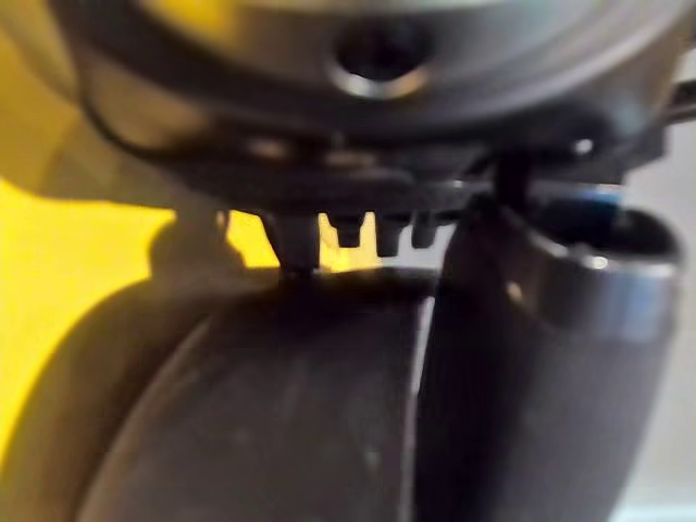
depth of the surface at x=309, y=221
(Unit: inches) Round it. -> around 3 in
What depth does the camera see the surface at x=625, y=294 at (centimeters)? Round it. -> around 4 cm
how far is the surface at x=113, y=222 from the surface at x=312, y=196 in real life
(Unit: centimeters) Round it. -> around 4 cm
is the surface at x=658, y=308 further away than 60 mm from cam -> no
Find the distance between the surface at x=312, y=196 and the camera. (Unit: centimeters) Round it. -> around 6 cm
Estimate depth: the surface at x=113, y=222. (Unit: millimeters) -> around 58 mm
